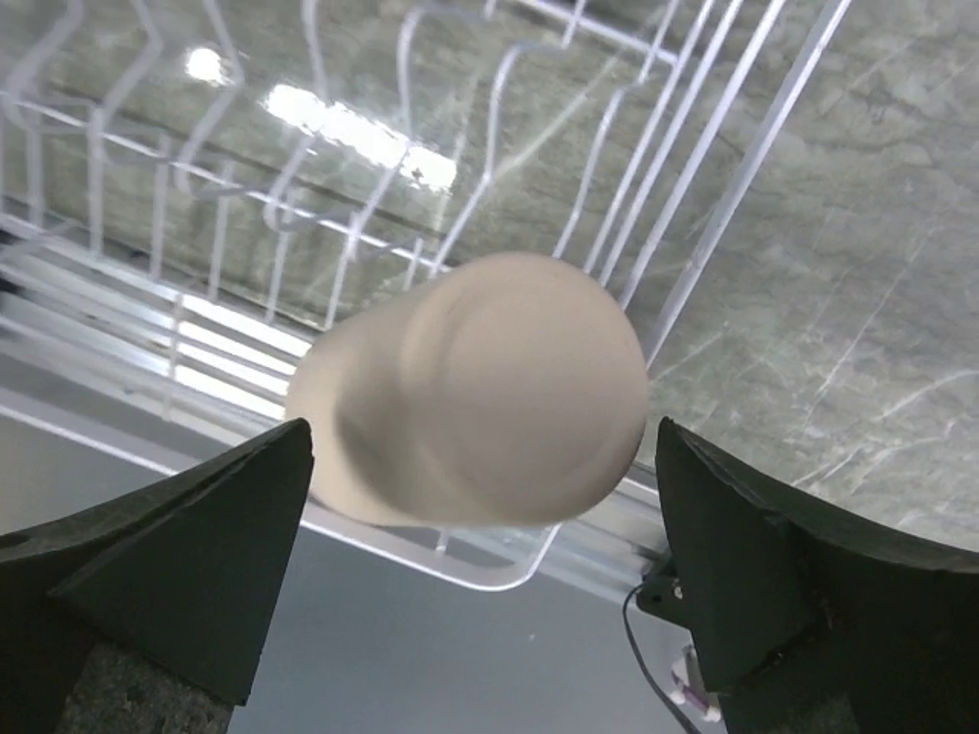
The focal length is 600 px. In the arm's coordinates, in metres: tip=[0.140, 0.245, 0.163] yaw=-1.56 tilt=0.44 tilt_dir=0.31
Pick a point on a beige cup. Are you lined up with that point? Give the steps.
Beige cup: at (481, 398)
Where the gripper would land: (479, 438)
Error right in the picture ~ 0.004 m
Error up in the picture ~ 0.021 m
Picture right, in the arm's axes = (cos(yaw), sin(yaw)) = (cos(-1.56), sin(-1.56)) = (0.011, -1.000)
Picture up, in the arm's axes = (-sin(yaw), cos(yaw)) = (1.000, 0.011)
Move = error right * picture right + error up * picture up = 0.004 * (0.011, -1.000) + 0.021 * (1.000, 0.011) = (0.021, -0.004) m
Target = tip + move = (0.140, 0.245) + (0.021, -0.004) = (0.161, 0.241) m
Distance to move = sqrt(0.021**2 + (-0.004)**2) = 0.021 m
Lined up (within 0.02 m)? 0.021 >= 0.02, so no
